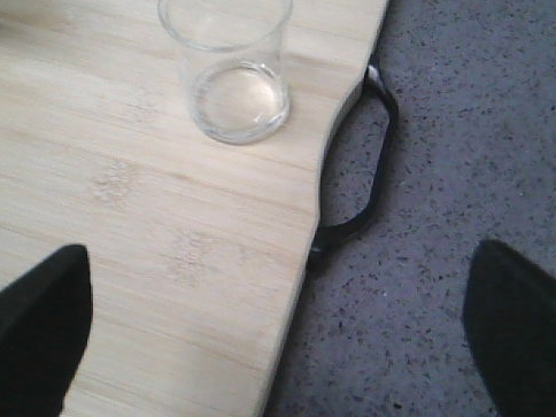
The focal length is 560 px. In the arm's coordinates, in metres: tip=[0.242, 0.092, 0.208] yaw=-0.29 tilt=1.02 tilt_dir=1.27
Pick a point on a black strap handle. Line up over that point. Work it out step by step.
Black strap handle: at (331, 238)
Spot straight below the gripper: (288, 400)
Error right in the image ≈ 0.018 m
Error up in the image ≈ 0.054 m
Image right, in the arm's axes = (cos(yaw), sin(yaw)) = (cos(-0.29), sin(-0.29)) = (0.958, -0.286)
Image up, in the arm's axes = (-sin(yaw), cos(yaw)) = (0.286, 0.958)
Move = error right · image right + error up · image up = 0.018 · (0.958, -0.286) + 0.054 · (0.286, 0.958) = (0.033, 0.047) m
New position = tip + move = (0.242, 0.092) + (0.033, 0.047) = (0.275, 0.139) m
Length of the move = √(0.033² + 0.047²) = 0.057 m
Already lined up (within 0.02 m)? 0.057 ≥ 0.02, so no
